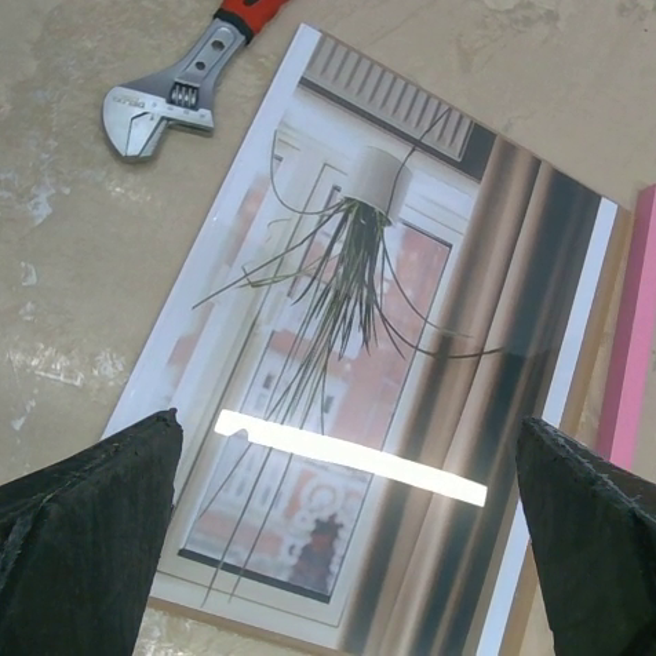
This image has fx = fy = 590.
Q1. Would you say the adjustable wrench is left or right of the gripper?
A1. left

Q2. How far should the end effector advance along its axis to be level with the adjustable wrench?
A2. about 28.2 cm

